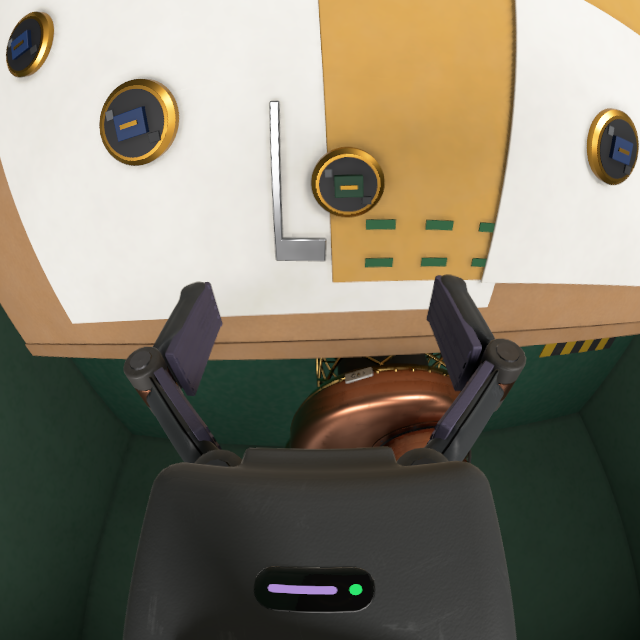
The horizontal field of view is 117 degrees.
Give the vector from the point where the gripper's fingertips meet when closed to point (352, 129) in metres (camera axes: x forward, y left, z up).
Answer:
(0.132, -0.031, 0.179)

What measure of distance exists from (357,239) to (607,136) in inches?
13.92

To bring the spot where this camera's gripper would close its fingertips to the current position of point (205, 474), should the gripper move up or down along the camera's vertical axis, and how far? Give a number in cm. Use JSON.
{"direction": "down", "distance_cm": 4.0}

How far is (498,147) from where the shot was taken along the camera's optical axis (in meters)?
0.266

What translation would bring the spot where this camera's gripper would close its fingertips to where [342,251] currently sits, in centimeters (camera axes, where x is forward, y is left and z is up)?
(22.4, -2.5, 7.1)

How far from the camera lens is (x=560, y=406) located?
197.6 centimetres

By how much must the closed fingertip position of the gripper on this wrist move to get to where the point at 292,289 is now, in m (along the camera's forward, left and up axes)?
(0.264, 0.037, 0.030)

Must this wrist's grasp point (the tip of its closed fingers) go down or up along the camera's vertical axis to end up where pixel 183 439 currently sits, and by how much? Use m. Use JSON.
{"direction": "down", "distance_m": 0.043}

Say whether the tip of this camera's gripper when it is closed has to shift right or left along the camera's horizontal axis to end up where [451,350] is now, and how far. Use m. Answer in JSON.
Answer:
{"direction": "right", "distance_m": 0.048}

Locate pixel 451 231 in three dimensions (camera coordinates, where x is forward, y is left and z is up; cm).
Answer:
(33.8, -15.6, 10.5)

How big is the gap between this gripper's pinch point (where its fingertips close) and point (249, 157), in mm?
234

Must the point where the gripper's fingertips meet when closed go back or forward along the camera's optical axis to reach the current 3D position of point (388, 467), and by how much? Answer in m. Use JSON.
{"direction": "back", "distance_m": 0.080}

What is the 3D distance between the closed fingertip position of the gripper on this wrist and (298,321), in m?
0.305

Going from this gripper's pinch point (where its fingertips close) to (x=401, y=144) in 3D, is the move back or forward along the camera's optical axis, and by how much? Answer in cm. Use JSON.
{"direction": "forward", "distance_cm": 14.0}

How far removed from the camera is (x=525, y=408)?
6.369 ft

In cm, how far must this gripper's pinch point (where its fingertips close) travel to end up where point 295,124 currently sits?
22.8

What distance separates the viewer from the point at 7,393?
3.440ft

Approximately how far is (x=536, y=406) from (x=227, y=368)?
2.224m

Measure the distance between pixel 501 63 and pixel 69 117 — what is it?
1.595 feet

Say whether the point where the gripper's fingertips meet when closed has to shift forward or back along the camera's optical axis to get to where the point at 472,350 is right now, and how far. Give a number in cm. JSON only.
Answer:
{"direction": "back", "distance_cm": 4.2}
